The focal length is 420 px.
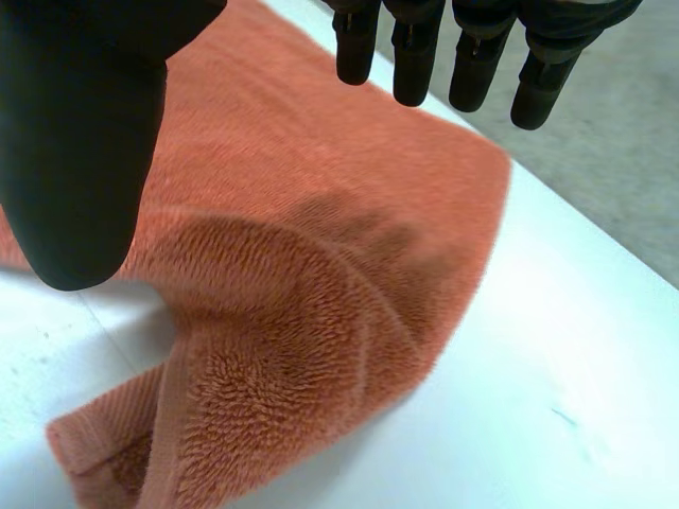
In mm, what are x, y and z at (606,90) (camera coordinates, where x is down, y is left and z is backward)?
(-187, -315, -482)

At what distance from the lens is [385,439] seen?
157 millimetres

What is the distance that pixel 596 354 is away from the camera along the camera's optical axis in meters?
0.28

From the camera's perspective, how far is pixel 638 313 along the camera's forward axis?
0.37 meters

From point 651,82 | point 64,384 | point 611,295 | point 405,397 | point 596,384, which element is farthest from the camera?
point 651,82

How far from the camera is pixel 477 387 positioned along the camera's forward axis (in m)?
0.20

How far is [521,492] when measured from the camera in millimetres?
168

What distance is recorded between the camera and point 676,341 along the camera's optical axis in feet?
1.20

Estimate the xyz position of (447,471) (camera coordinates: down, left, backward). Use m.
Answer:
(0.084, -0.043, -0.159)

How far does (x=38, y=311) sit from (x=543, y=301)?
0.971 feet

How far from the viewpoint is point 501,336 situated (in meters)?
0.24

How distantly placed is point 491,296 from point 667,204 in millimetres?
363

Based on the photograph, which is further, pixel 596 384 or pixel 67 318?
pixel 596 384

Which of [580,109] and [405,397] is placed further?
[580,109]

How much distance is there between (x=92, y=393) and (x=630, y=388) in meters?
0.30

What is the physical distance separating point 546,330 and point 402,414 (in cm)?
15.1

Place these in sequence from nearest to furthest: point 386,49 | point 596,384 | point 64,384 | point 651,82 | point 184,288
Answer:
point 64,384 < point 184,288 < point 596,384 < point 651,82 < point 386,49

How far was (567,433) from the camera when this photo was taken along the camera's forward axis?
0.21m

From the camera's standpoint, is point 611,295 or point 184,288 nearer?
point 184,288

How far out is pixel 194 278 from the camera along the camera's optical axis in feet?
0.50

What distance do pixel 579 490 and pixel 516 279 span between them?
0.15 m

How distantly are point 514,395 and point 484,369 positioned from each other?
0.73 inches

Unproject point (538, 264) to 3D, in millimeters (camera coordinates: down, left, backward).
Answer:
(11, -165, -339)
